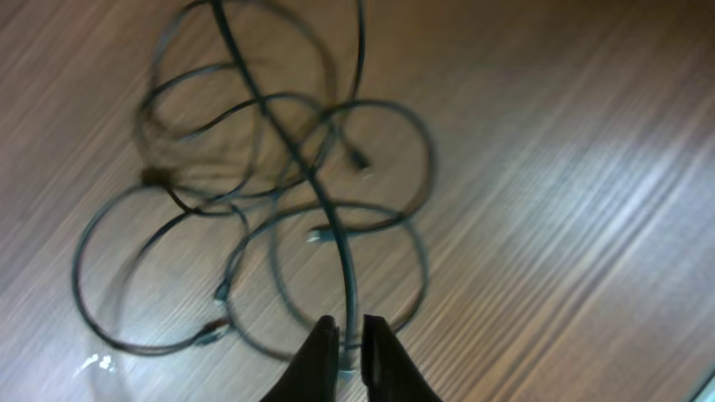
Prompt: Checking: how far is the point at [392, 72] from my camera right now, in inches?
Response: 11.7 in

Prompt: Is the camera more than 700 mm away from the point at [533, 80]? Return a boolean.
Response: false

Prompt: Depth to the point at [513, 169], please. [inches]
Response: 12.4 in

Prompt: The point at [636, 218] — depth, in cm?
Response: 32.9 cm

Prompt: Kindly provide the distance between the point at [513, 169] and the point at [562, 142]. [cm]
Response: 5.0 cm

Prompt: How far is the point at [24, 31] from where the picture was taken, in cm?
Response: 27.3 cm

